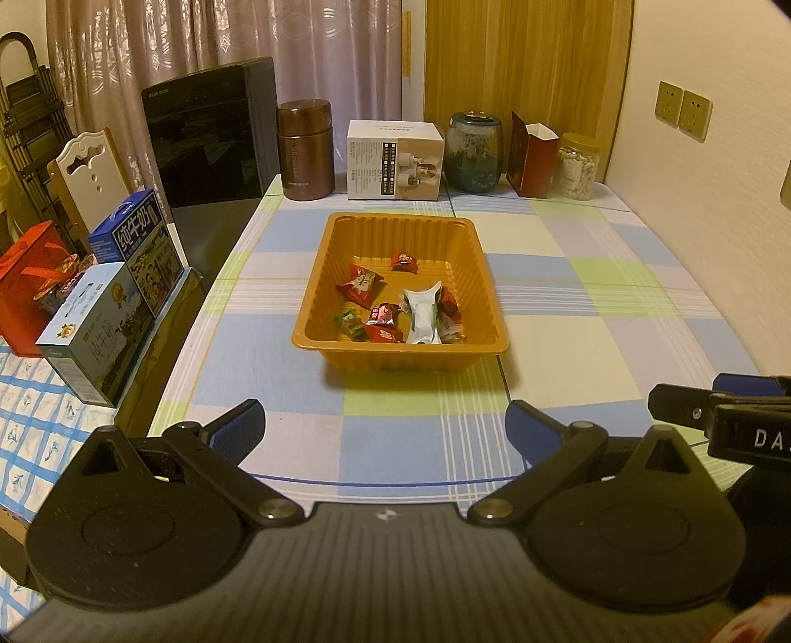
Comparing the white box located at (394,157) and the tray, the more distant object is the white box.
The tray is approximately 21 cm in width.
